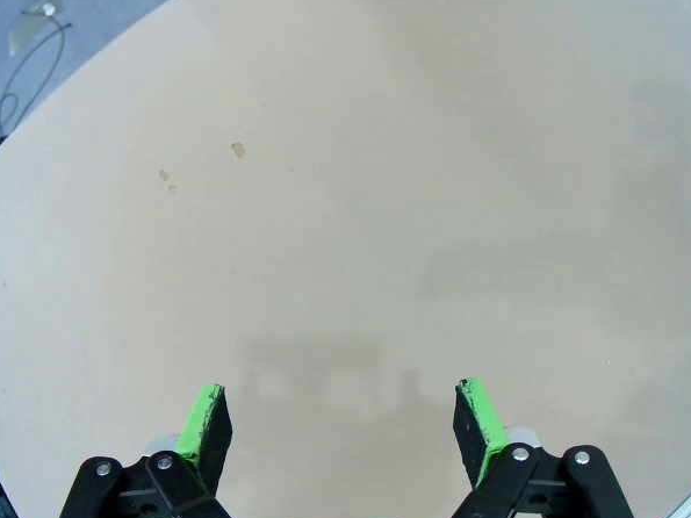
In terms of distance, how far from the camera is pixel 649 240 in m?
0.228

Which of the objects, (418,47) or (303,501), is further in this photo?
(418,47)

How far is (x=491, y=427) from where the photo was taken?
10.2cm

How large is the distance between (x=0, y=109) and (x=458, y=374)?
2.201m

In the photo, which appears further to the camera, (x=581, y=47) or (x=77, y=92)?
(x=77, y=92)

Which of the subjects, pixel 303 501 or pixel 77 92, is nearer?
pixel 303 501

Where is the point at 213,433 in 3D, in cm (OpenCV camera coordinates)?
(-3.8, 5.0, 11.0)

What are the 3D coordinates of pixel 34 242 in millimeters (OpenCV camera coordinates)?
(-263, -15, 287)

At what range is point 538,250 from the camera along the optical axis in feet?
0.778

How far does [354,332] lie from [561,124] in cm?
19.3

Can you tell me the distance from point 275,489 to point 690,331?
11.58 inches

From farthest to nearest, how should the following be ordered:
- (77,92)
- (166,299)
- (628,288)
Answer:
(77,92) > (166,299) > (628,288)

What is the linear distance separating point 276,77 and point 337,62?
0.147 ft

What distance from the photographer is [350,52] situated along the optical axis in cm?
27.8

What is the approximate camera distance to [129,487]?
0.084 metres

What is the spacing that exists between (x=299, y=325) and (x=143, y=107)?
21.3 cm

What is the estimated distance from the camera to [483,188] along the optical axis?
0.248m

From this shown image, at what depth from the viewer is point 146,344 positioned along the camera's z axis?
0.853 feet

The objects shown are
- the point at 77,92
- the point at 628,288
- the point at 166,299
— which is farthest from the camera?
the point at 77,92

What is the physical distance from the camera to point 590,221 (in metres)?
0.235

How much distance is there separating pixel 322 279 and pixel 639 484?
0.842ft

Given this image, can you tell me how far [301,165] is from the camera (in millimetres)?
267

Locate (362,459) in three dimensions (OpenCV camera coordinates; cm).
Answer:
(1.0, 11.9, 23.0)
